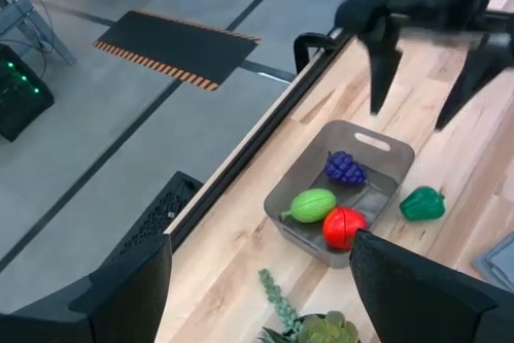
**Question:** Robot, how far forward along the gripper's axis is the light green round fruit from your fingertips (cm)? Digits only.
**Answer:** 36.1

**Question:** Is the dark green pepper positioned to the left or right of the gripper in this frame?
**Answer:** right

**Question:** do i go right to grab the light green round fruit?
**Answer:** Yes

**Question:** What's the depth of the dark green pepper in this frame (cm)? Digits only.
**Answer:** 45.4

